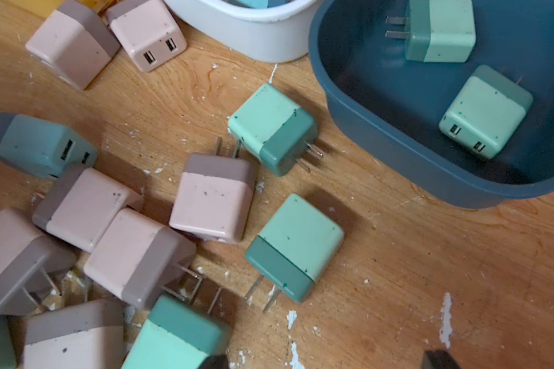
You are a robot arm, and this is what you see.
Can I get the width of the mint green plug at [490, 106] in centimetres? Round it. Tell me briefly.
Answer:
About 4cm.
